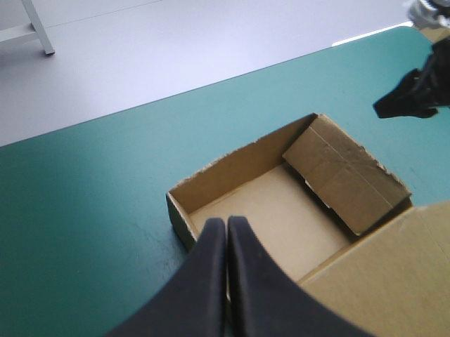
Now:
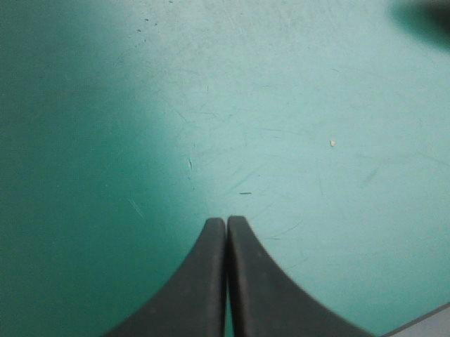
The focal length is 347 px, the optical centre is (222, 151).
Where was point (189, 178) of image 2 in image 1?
out of view
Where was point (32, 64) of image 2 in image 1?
out of view
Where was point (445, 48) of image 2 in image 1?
out of view
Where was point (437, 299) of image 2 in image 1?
out of view
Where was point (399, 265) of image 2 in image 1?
out of view
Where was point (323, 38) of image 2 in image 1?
out of view
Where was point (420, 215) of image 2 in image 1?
out of view
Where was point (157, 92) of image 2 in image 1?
out of view
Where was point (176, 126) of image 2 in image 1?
out of view
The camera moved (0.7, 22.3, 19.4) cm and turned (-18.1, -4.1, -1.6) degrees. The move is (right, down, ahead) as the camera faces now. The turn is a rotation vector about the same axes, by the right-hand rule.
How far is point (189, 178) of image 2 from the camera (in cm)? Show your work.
In image 1: out of view, so can't triangulate
Depth by eye: about 27.5 cm
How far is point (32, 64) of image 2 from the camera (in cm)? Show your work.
In image 1: out of view, so can't triangulate
Depth by eye: about 31.1 cm
